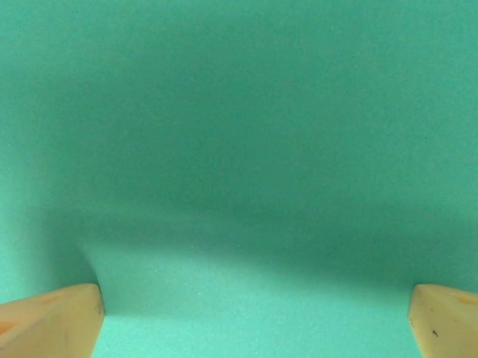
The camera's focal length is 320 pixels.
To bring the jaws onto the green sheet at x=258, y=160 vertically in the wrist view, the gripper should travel 0.043 m up.
